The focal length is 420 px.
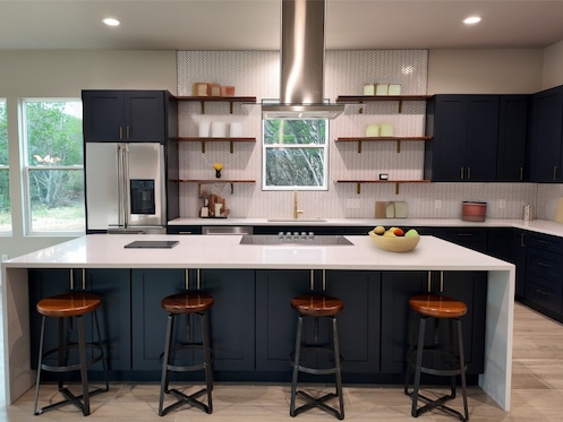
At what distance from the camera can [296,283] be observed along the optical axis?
2.74 meters

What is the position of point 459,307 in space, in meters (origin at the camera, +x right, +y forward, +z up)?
(1.02, 2.46, -0.56)

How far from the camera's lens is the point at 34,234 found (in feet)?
17.3

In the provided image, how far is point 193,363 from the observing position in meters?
2.71

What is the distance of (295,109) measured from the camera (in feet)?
10.3

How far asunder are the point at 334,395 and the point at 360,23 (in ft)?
11.4

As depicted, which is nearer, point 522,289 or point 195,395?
point 195,395

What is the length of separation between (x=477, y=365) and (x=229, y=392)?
1640 millimetres

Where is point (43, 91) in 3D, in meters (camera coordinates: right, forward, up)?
(-3.00, 5.07, 1.51)

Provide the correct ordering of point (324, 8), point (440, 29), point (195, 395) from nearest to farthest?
point (195, 395) < point (324, 8) < point (440, 29)

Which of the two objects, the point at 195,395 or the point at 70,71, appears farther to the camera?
the point at 70,71

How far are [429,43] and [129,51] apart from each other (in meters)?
3.62

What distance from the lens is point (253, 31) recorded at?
4.42m

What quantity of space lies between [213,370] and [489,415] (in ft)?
5.62

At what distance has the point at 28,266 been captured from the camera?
2.38 meters

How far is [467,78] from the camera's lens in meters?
5.25

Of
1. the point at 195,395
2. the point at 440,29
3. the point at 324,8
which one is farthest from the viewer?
the point at 440,29

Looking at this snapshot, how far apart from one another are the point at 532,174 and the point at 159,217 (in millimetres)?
4311

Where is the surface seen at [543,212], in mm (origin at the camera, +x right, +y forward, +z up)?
(3233, 5327, -14)

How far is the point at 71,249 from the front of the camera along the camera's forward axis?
2.79 meters

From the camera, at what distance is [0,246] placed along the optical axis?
5227 millimetres

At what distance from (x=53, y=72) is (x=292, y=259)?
4.38 metres

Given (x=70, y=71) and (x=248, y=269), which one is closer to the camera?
(x=248, y=269)
